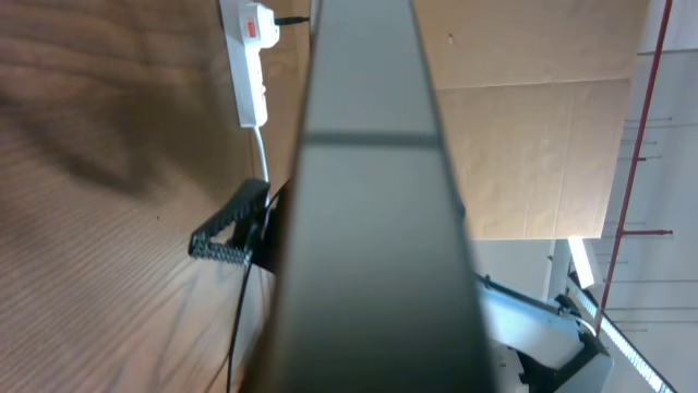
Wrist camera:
point x=237, y=322 vs point x=272, y=93 farther: Point x=272, y=93
point x=57, y=255 vs point x=108, y=269 farther: Point x=108, y=269
point x=508, y=289 vs point x=482, y=207 farther: Point x=482, y=207
